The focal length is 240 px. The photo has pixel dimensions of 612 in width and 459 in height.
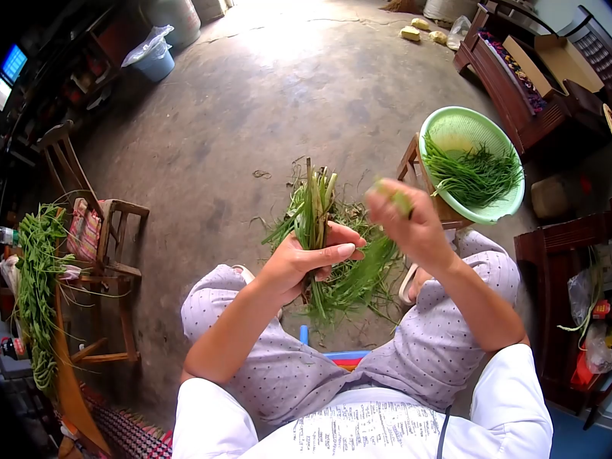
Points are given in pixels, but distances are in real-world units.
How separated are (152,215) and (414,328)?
3.713ft

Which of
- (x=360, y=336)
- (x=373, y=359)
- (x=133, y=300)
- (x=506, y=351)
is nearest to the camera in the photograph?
(x=506, y=351)

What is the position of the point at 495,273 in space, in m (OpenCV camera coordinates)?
(0.307, 0.073, 0.289)

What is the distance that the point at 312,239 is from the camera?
269mm

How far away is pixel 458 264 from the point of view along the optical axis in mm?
219

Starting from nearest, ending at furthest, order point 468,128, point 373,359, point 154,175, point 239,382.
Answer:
1. point 239,382
2. point 373,359
3. point 468,128
4. point 154,175

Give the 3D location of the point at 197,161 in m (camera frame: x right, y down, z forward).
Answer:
(-0.502, -0.309, 0.970)

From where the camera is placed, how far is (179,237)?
2.997 feet

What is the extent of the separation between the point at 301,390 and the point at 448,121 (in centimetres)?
75.2

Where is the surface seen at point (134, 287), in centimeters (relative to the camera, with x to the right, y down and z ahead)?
(-84.4, 27.6, 90.2)

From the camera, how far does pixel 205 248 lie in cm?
90.0

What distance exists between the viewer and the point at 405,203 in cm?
21.4

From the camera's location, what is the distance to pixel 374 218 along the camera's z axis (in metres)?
0.22

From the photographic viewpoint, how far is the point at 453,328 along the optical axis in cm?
33.2

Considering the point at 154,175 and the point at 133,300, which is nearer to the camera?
the point at 133,300

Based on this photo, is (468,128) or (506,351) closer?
(506,351)

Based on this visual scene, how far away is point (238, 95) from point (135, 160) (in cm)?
68.6

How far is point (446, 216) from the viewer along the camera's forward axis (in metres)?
0.53

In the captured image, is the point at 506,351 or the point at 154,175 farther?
the point at 154,175

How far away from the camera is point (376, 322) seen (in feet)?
2.54

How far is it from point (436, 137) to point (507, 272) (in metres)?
0.43

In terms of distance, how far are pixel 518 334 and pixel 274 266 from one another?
362mm

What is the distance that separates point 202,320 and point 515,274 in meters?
0.54
